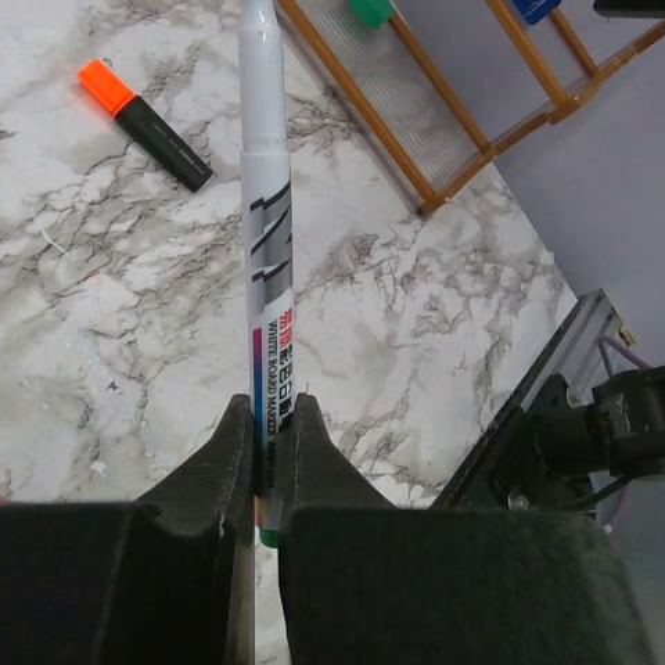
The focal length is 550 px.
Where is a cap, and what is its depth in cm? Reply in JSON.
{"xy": [110, 90], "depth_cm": 36.9}
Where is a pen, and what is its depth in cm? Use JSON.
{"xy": [266, 211], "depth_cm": 10.6}
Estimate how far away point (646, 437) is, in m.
0.432
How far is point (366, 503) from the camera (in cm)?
7.8
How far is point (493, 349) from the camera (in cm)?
56.3
